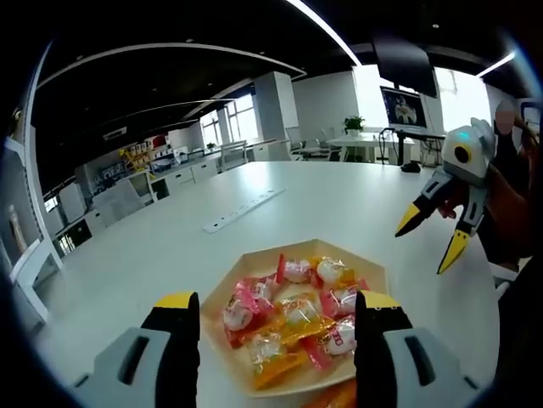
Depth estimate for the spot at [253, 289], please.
19.1 centimetres
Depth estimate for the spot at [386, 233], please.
28.4 centimetres
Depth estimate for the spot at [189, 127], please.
612.1 centimetres
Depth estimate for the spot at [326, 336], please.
12.1 centimetres
